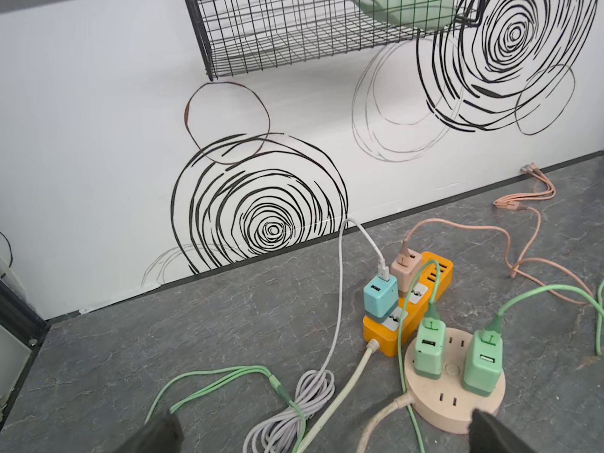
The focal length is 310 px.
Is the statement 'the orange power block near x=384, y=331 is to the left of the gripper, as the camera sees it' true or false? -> false
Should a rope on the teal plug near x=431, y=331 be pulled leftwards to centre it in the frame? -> yes
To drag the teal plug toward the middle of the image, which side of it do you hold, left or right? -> left
